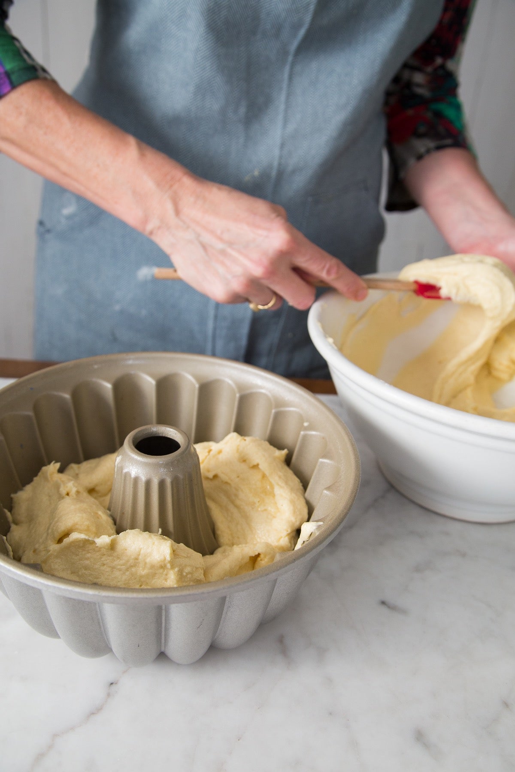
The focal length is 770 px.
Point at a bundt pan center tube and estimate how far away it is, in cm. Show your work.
Position in the image: (161, 489)
Edges: (132, 432), (201, 553)
Size in pixels = √((201 - 132)² + (553 - 432)²) = 139 px
Real size ≈ 9.0 cm
Distance = focal length · real size / size in pixels = 770 · 9.0 / 139 = 49.9 cm
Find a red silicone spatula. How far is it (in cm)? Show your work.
Position in the image: (367, 279)
Edges: (153, 272), (448, 298)
Size in pixels = √((448 - 153)² + (298 - 272)²) = 296 px
Real size ≈ 24.9 cm
Distance = focal length · real size / size in pixels = 770 · 24.9 / 296 = 64.8 cm
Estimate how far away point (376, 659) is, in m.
0.49
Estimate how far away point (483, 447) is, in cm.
50.4
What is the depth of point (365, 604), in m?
0.52
